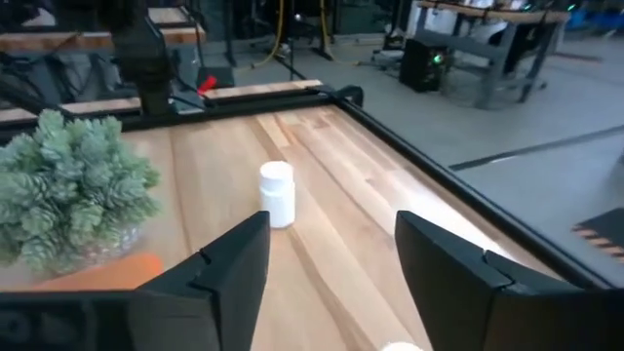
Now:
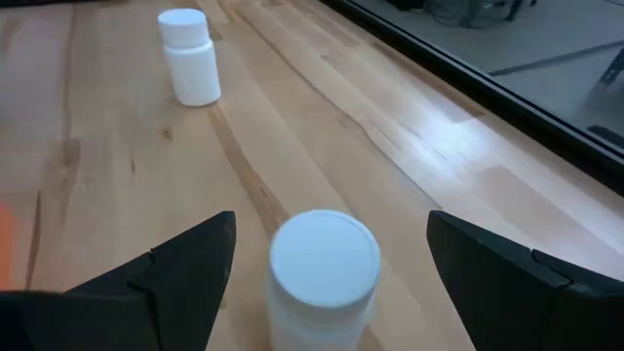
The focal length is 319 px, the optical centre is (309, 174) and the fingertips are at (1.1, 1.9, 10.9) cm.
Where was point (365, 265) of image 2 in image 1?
out of view
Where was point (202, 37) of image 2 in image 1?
[288, 184]
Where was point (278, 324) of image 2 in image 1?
out of view
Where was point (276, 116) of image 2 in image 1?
[338, 238]
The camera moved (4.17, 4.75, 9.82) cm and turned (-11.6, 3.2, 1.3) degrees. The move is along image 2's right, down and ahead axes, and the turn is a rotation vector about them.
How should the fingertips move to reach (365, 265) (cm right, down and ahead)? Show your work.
Same point in image 1: out of view, so can't triangulate
Depth by eye: about 9.9 cm
Right of the camera = (x - centre x) * depth / focal length = (365 - 309) * 9.9 / 319 = 1.7 cm
Down from the camera = (y - centre y) * depth / focal length = (265 - 174) * 9.9 / 319 = 2.8 cm
Offset = (right, down, depth) - fingertips = (1.7, 2.8, 9.9) - (1.1, 1.9, 10.9) = (0.6, 0.9, -1.0) cm
Is that point where the fingertips would close? yes
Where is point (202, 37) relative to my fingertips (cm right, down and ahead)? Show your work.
Same point in image 1: (288, 184)
Lens distortion: small
With the camera's turn undone = (288, 184) rotated by (11.6, -3.2, -1.3) degrees = (269, 119)
Parallax in y = 119 - 37 = 82 px
Pixels from centre = 119 - 174 = -55 px
Depth = (focal length * move down - pixels from centre * move ahead) / parallax = (319 * 4.75 - (-55) * 9.82) / 82 = (1515.25 - (-540.1)) / 82 = 2055.35 / 82 = 25.1 cm
Right of the camera = (x - centre x) * depth / focal length = (202 - 309) * 25.1 / 319 = -8.4 cm
Down from the camera = (y - centre y) * depth / focal length = (37 - 174) * 25.1 / 319 = -10.8 cm
Offset = (right, down, depth) - fingertips = (-8.4, -10.8, 25.1) - (1.1, 1.9, 10.9) = (-9.5, -12.7, 14.2) cm
Is that point where the fingertips would close? no
